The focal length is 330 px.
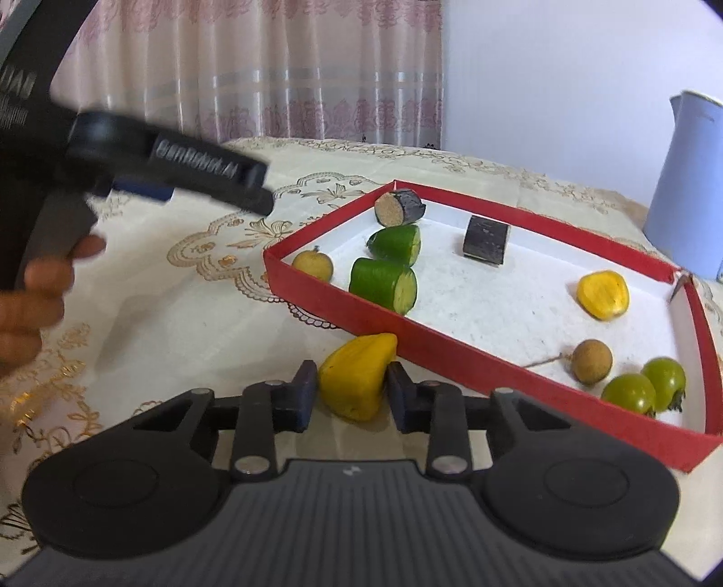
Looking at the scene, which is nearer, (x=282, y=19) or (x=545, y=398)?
(x=545, y=398)

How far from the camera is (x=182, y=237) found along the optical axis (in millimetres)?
319

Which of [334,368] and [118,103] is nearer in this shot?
[334,368]

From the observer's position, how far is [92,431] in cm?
13.1

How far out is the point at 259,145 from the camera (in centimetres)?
64.8

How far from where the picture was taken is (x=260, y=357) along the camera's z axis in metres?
0.187

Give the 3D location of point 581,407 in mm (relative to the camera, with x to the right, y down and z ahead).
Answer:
(106, 56, 122)

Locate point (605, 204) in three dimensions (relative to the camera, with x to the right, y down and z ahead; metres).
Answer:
(0.398, -0.128, 0.407)

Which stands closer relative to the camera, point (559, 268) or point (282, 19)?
point (559, 268)

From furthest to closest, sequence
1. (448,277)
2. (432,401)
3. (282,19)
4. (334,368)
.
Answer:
(282,19) > (448,277) > (334,368) > (432,401)

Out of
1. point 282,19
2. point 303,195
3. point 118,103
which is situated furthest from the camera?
point 282,19

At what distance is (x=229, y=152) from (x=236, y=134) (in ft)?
2.979

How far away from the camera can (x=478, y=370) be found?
152 mm

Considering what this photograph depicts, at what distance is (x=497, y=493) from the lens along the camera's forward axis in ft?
0.149

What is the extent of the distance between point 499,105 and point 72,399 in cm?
131.2

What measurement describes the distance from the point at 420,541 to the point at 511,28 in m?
1.301

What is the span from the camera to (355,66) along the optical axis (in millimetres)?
936

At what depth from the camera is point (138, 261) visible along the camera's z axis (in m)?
0.281

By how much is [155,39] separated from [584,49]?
1227 millimetres

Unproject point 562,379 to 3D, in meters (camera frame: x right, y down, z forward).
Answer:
(0.124, 0.055, 0.164)

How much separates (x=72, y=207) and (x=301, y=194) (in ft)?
1.011

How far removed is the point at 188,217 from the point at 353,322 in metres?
0.277

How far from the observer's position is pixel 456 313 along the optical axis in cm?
21.4
